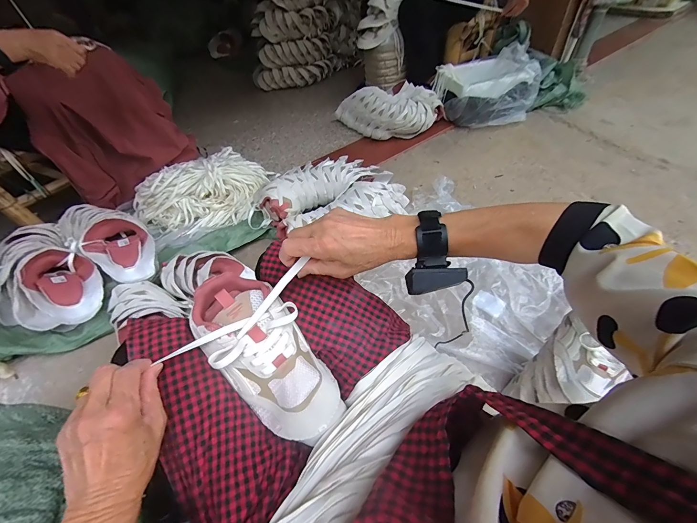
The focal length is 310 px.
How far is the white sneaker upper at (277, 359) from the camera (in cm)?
37.7
